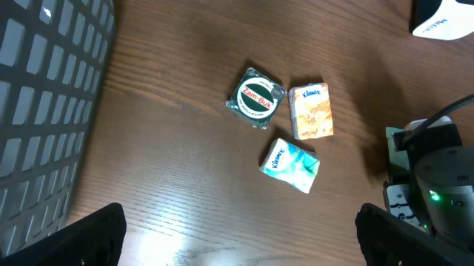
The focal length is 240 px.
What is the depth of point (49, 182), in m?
0.23
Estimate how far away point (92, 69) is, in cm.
25.8
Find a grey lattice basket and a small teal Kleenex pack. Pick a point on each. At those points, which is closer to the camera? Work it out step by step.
Grey lattice basket: pixel (56, 32), depth ≈ 17.6 cm
Small teal Kleenex pack: pixel (290, 165), depth ≈ 32.2 cm
Comparison: 17.6 < 32.2
Answer: grey lattice basket
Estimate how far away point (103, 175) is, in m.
0.32
